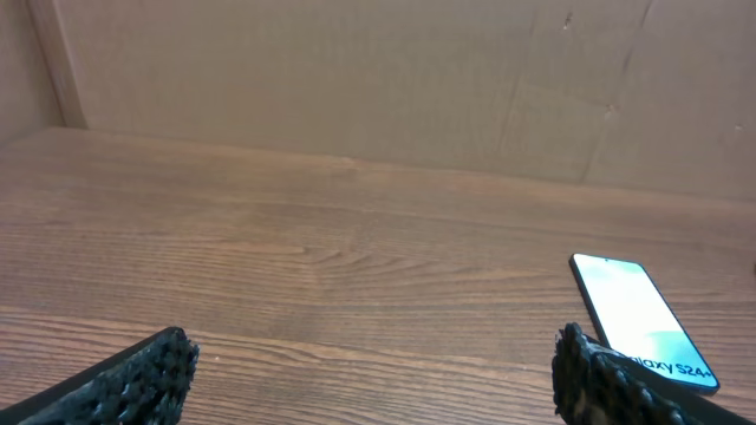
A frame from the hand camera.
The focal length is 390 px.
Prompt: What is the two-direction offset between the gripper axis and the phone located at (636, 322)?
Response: 23.0 cm to the right, 16.6 cm down

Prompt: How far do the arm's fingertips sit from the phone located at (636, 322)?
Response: 34.2 cm

